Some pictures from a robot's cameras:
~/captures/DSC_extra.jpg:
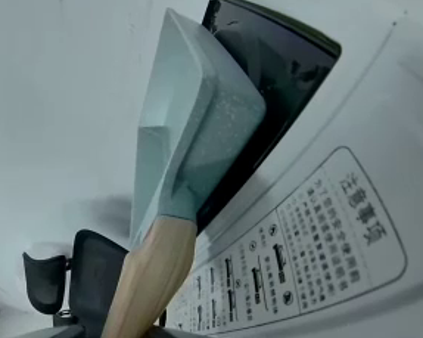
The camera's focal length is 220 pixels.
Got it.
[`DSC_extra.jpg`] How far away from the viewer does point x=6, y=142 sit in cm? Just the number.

50.4

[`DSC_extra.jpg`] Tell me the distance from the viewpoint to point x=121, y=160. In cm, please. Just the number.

64.7

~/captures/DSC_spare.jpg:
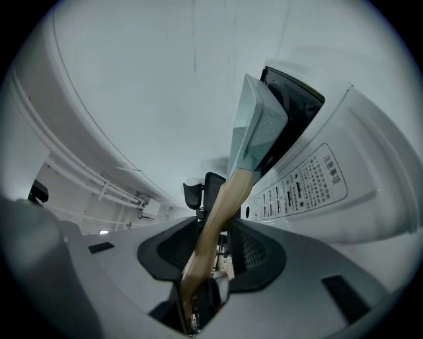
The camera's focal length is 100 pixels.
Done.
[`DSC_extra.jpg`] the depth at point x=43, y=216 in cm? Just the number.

79.1

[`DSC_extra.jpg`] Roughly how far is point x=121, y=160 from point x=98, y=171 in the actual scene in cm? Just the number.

10.1

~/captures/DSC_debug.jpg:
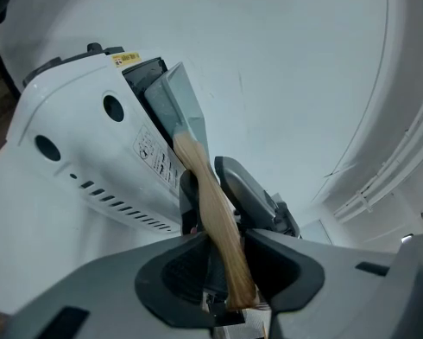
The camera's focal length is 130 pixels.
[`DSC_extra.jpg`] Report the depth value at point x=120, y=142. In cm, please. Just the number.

60.0

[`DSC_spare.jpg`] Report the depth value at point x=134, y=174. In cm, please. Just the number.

185.1

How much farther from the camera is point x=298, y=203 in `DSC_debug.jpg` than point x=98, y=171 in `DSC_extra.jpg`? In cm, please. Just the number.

112.3

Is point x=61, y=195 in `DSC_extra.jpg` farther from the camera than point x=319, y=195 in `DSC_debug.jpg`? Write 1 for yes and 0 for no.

0

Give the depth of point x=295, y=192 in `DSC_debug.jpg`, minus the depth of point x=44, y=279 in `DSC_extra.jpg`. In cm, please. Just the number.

81.8

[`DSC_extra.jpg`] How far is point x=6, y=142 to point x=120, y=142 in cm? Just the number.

37.3

